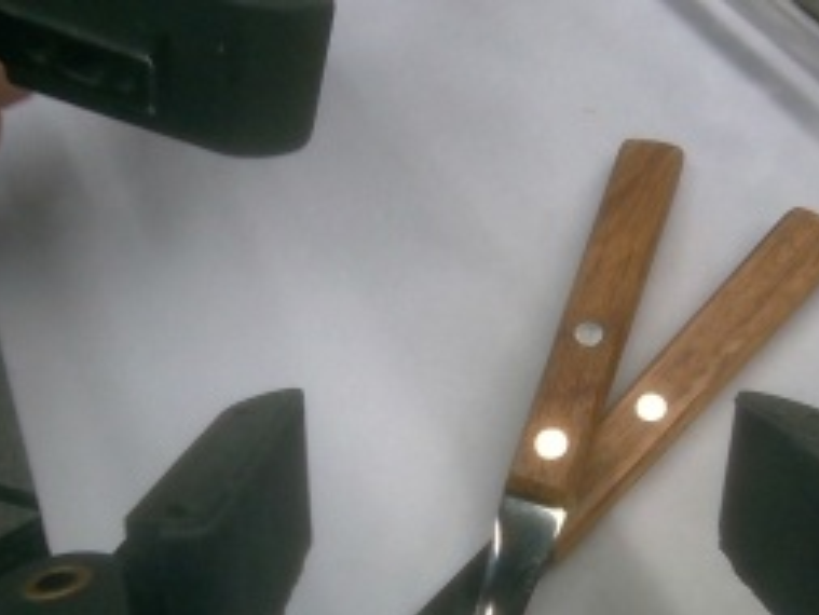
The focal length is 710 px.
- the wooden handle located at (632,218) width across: 1.4 centimetres
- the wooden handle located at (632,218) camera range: 16.2 centimetres
